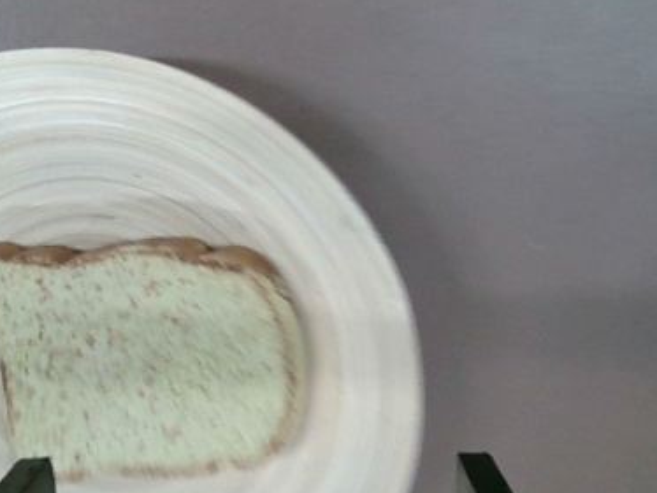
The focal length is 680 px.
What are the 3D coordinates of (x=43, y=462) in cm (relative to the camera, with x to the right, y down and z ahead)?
(-6.2, 4.7, 14.5)

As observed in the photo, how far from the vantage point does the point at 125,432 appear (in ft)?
1.003

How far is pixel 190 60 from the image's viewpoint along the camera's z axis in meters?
0.297

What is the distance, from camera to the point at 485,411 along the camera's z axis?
0.329m

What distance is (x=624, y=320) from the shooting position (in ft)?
1.032

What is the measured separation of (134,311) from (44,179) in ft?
0.224

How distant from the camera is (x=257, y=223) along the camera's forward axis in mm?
281

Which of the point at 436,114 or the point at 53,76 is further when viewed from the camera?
the point at 436,114

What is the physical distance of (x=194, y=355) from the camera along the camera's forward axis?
29.3 centimetres

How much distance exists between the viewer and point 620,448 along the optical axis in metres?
0.328

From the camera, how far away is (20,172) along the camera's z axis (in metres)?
0.282

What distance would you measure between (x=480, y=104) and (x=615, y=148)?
0.062 metres

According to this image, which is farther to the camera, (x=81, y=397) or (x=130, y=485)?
(x=130, y=485)

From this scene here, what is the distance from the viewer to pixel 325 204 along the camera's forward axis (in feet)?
0.890

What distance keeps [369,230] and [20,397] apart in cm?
17.2

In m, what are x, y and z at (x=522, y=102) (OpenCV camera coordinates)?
(0.084, -0.062, 0.295)

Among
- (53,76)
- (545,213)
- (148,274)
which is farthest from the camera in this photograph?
(545,213)

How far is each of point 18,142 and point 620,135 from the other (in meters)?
0.256

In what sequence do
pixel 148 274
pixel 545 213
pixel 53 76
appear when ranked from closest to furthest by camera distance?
pixel 53 76 < pixel 148 274 < pixel 545 213

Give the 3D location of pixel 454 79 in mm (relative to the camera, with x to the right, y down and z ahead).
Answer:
(54, -72, 294)

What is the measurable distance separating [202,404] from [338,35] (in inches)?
6.77

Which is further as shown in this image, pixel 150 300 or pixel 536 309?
pixel 536 309

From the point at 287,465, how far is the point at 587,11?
23.8cm
